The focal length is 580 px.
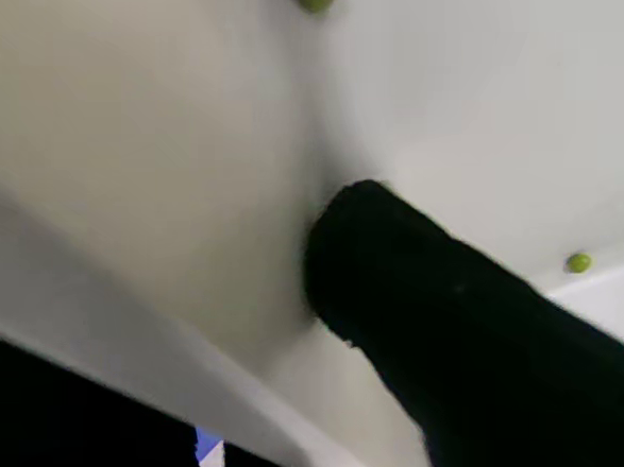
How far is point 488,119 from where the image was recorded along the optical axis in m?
0.108

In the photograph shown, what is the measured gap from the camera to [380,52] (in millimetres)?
87

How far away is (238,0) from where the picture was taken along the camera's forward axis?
7.1 centimetres

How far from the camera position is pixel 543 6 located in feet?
0.300

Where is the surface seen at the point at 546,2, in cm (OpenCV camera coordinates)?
(3.1, -3.2, 9.1)

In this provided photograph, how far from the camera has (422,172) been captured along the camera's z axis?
114 millimetres

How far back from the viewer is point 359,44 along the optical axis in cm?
8.4

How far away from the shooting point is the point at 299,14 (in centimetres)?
7.7

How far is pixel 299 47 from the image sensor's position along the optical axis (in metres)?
0.080

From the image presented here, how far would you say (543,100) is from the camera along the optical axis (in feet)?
0.356
